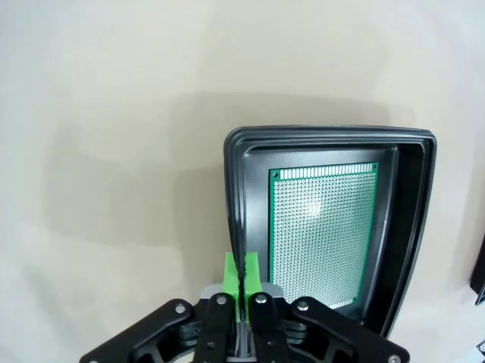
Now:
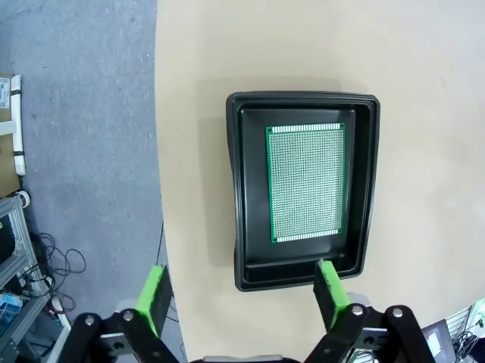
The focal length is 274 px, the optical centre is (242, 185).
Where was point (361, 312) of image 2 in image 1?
on the gripper
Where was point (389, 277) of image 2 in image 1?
out of view
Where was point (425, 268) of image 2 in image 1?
out of view
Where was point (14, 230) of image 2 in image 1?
out of view
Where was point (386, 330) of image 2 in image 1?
on the gripper
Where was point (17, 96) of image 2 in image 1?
out of view
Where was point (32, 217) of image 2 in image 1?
out of view
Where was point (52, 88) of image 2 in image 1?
out of view
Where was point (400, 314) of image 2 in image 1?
on the gripper
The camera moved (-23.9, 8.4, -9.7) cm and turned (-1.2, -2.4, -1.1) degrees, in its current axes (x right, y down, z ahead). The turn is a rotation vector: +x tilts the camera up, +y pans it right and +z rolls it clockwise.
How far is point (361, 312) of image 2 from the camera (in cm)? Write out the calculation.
In image 1: it moves with the camera, so can't triangulate
Depth by eye ≈ 9.5 cm
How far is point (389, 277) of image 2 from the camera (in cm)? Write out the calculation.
In image 1: out of view, so can't triangulate
Depth by eye ≈ 32.1 cm
